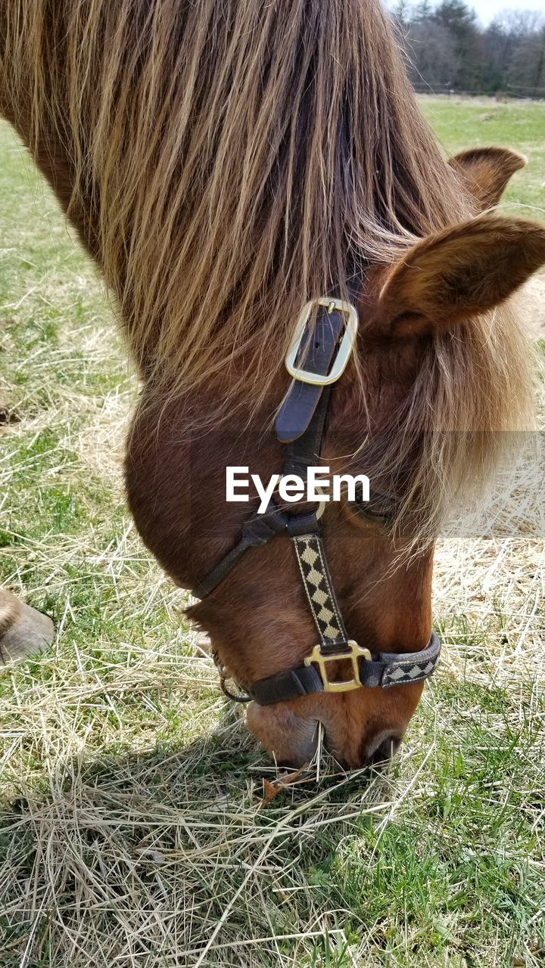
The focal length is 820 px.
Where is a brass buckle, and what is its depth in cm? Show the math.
Location: (341, 348)
Edge pixels: (306, 383), (341, 299)
Span in pixels = sqrt((341 - 306)^2 + (383 - 299)^2) = 91 px
Real span ≈ 6.3 cm
Depth = focal length * real span / span in pixels = 820 * 6.3 / 91 = 56.8 cm
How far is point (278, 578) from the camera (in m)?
0.655
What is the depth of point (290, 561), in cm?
64.4
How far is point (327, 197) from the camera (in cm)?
57.5
